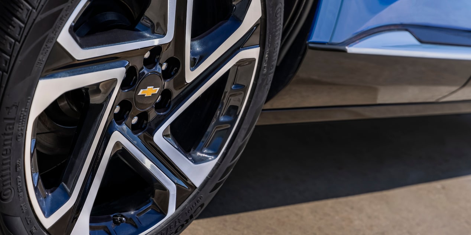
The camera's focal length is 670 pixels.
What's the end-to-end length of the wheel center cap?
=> 0.066 meters
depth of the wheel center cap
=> 1.130 meters
